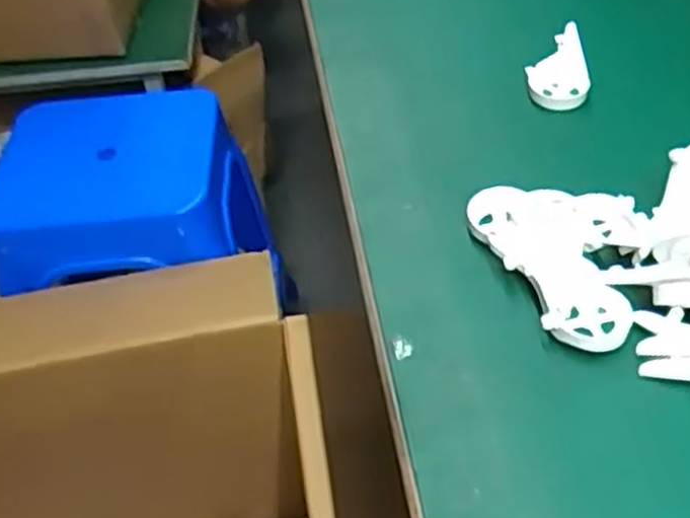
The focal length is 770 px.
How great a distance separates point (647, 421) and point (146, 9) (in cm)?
113.0

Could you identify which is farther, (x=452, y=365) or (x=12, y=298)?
(x=12, y=298)

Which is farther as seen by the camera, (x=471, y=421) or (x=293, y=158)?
(x=293, y=158)

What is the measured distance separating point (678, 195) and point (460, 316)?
0.152 metres

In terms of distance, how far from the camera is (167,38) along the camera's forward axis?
4.157 ft

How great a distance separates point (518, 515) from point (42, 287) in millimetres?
811

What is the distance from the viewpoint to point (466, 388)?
0.403m

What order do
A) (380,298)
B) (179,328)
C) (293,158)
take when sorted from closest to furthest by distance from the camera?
(380,298) < (179,328) < (293,158)

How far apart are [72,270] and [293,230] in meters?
0.537

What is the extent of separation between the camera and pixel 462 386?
40.4 cm

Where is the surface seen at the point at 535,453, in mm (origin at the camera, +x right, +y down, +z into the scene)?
(94, 96, 374)

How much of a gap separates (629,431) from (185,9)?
114.9cm

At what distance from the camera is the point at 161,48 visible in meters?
1.262

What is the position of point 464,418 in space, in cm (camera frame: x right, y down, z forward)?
(6.1, 8.1, 38.9)

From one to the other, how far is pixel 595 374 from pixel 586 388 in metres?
0.011

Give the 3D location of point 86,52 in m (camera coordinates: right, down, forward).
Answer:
(-0.371, -0.299, 1.164)

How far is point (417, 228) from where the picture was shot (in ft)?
1.637

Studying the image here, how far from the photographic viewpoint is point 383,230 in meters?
0.501

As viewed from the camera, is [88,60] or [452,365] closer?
[452,365]

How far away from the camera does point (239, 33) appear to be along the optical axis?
6.487 feet

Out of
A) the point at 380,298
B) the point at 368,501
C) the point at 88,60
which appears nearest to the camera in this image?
the point at 380,298

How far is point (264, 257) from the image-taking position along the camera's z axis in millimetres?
1027

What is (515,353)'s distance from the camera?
1.368ft
